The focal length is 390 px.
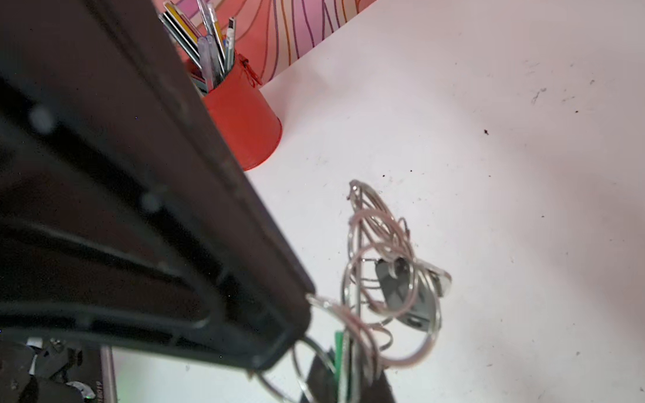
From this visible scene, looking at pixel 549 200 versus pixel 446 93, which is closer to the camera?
pixel 549 200

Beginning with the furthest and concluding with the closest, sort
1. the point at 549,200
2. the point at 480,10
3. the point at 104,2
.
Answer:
the point at 480,10, the point at 549,200, the point at 104,2

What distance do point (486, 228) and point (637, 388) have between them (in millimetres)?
138

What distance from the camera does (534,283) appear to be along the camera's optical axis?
0.31m

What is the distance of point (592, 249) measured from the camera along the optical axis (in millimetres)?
305

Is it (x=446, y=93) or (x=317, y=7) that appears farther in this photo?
(x=317, y=7)

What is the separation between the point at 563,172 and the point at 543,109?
2.91 inches

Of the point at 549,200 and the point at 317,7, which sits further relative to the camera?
the point at 317,7

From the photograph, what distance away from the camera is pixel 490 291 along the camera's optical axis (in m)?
0.32

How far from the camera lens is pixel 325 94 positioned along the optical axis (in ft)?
1.70

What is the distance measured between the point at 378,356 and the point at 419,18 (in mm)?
529

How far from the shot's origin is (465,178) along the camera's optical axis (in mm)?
378

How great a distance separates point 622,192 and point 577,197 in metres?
0.03

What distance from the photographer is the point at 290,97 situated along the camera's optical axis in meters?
0.54

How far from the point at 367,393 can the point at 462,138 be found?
36.2cm

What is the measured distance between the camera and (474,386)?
29.5cm

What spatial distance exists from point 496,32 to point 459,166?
193 millimetres

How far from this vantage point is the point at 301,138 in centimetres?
49.3

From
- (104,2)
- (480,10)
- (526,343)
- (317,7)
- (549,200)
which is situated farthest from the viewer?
(317,7)

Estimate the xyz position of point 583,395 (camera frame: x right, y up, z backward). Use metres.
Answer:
(0.172, -0.117, -0.268)

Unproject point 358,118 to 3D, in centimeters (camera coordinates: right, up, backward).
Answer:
(4.4, 9.7, -47.2)

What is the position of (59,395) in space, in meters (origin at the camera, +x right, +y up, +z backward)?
(-0.224, -0.151, -0.372)

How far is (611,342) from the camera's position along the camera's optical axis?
27.4cm
